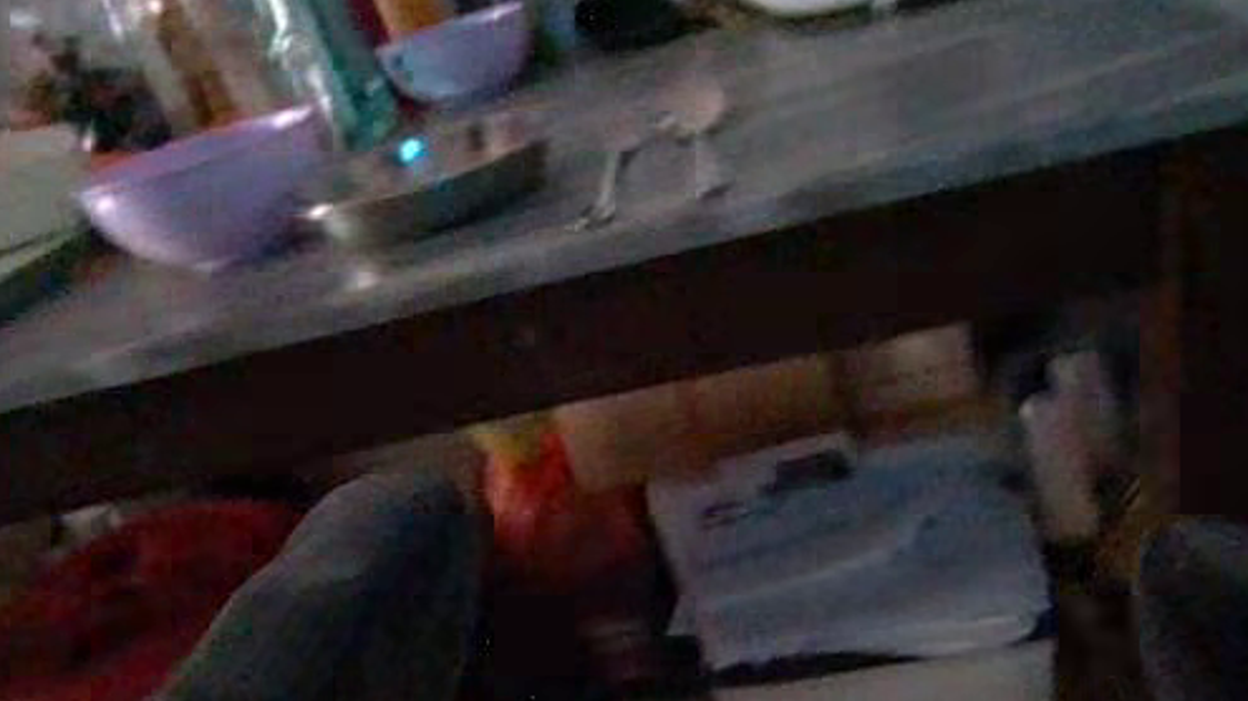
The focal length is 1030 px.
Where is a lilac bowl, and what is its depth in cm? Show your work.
Pixel: (150, 210)
Edge pixels: (106, 235), (322, 163)
Size in pixels = √((322 - 106)² + (235 - 163)²) = 228 px
Physical size ≈ 12.8 cm
Distance from the camera = focal length × physical size / size in pixels = 1030 × 12.8 / 228 = 57.8 cm
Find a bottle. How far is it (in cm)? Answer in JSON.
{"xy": [323, 59], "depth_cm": 82.4}
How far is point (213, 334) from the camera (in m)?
0.52
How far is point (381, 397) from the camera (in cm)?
54.7
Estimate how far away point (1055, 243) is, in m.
0.49
